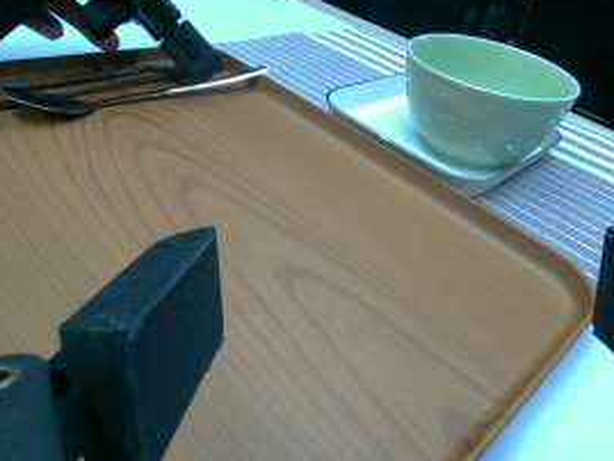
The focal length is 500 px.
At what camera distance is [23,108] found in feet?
1.096

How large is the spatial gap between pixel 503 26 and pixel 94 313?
2.050 m

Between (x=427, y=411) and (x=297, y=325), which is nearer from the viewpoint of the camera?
(x=427, y=411)

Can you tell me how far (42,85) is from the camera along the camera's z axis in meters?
0.356

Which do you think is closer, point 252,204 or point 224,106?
point 252,204

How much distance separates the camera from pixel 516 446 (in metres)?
0.177

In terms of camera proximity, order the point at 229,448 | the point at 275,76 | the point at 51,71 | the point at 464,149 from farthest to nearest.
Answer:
the point at 275,76
the point at 51,71
the point at 464,149
the point at 229,448

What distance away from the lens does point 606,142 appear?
41.1cm

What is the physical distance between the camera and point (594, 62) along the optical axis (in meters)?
1.642

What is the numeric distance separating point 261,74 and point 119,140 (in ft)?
0.436

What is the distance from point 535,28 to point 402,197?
1.790 meters

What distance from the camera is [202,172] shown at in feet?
0.975

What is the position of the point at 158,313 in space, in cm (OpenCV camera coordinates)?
(-2.0, 1.1, 7.1)

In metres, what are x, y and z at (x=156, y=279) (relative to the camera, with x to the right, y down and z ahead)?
(-0.022, 0.007, 0.076)

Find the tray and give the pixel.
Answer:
[261, 233]

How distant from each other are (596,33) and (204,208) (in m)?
1.825

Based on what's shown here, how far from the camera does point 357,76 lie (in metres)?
0.466

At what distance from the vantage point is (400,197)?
299 millimetres
